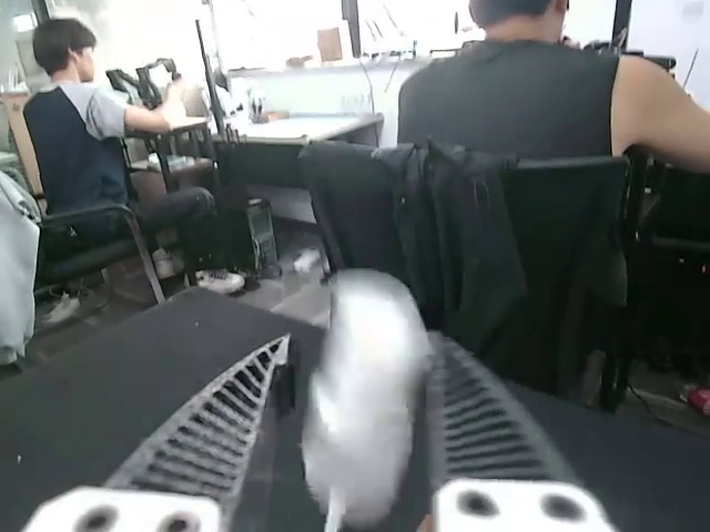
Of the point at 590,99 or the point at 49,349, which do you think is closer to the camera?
the point at 590,99

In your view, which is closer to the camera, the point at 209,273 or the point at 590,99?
the point at 590,99

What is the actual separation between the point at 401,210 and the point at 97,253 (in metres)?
1.486

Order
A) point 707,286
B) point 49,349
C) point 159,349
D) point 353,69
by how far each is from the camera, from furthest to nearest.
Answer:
point 353,69, point 49,349, point 707,286, point 159,349

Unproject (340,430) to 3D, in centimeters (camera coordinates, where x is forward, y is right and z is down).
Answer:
(11.7, -0.2, 4.0)

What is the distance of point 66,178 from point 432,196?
1566mm

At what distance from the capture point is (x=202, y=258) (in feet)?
6.789

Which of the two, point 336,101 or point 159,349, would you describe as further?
point 336,101

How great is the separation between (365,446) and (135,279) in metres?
2.315

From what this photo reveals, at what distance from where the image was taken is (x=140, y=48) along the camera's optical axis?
8.660 ft

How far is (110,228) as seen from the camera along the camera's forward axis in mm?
1762

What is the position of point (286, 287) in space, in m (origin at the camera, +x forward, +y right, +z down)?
(2.093, -0.256, 0.117)

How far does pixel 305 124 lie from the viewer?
2295mm

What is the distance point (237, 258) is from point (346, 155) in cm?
164.0

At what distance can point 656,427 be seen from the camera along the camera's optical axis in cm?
41.8

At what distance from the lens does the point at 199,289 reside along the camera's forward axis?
2.321 ft

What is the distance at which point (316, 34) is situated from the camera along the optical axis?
254.8cm

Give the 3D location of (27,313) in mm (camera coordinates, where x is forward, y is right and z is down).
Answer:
(1601, -1018, 170)

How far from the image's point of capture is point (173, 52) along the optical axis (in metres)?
2.766

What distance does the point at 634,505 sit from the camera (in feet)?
1.172

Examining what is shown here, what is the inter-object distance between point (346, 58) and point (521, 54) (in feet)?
6.452

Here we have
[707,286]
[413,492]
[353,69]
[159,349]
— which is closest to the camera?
[413,492]

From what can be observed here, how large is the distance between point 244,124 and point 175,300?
1.894 m
